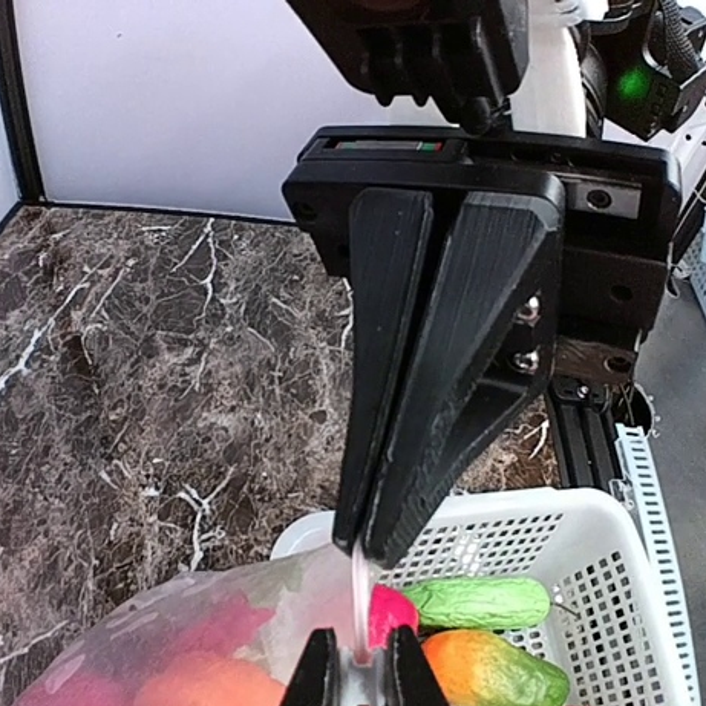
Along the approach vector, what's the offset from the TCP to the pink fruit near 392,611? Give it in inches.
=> 6.3
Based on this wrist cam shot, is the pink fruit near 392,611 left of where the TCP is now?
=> no
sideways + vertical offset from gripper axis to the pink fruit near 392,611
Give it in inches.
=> right 0.9; down 7.1
